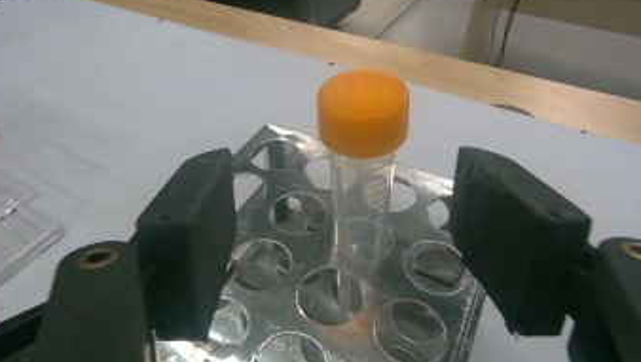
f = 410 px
Input: At what distance from the camera does pixel (x=530, y=12) appear?
Output: 128.3 cm.
Input: At what distance from the camera does the orange screw cap at pixel (x=363, y=118) appear?
Output: 8.8 cm.
Input: At what distance from the camera does the shiny perforated metal rack at pixel (x=293, y=355) appear?
Output: 10.4 cm.
Input: At what distance from the camera does pixel (x=156, y=162) appear?
Output: 26.8 cm.
Input: At what distance from the camera does pixel (x=183, y=112) appear?
Output: 30.8 cm.
Input: At what distance from the camera does pixel (x=569, y=19) appear?
Output: 124.2 cm.
